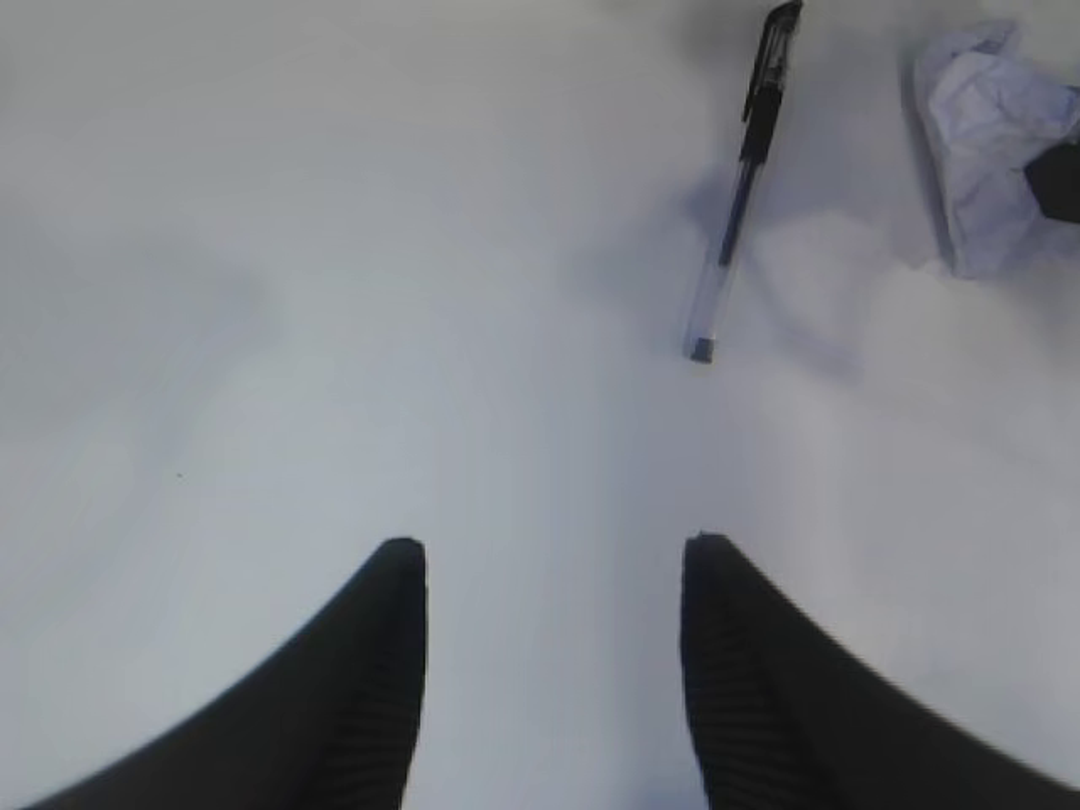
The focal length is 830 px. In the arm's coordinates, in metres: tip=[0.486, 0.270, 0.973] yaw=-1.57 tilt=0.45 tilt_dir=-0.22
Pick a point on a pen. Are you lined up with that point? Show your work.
Pen: pixel (773, 51)
Where the gripper would land: (494, 494)
Gap right in the picture ≈ 0.109 m
Gap up in the picture ≈ 0.177 m
Picture right, in the arm's axes = (cos(yaw), sin(yaw)) = (cos(-1.57), sin(-1.57)) = (0.001, -1.000)
Picture up, in the arm's axes = (-sin(yaw), cos(yaw)) = (1.000, 0.001)
Move = gap right · picture right + gap up · picture up = 0.109 · (0.001, -1.000) + 0.177 · (1.000, 0.001) = (0.177, -0.109) m
New position = tip + move = (0.486, 0.270) + (0.177, -0.109) = (0.663, 0.161) m
Distance to move = √(0.177² + (-0.109)²) = 0.208 m
Lined up (within 0.02 m)? 0.208 ≥ 0.02, so no
